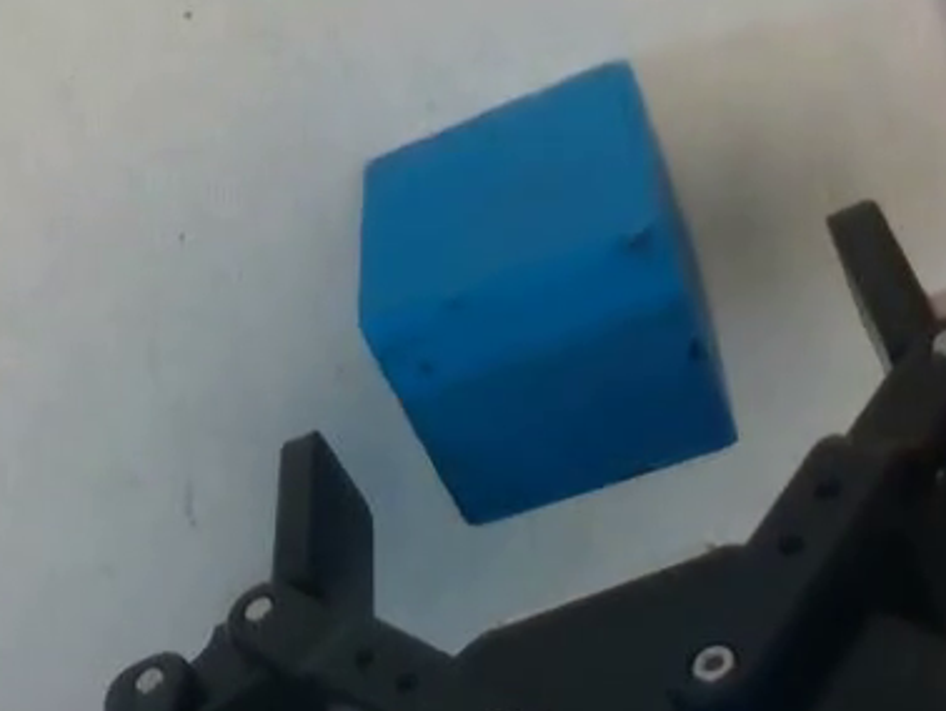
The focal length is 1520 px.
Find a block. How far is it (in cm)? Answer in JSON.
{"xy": [544, 284], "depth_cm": 23.4}
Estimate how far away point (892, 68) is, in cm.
26.3
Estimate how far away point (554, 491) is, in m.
0.263
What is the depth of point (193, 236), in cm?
28.7
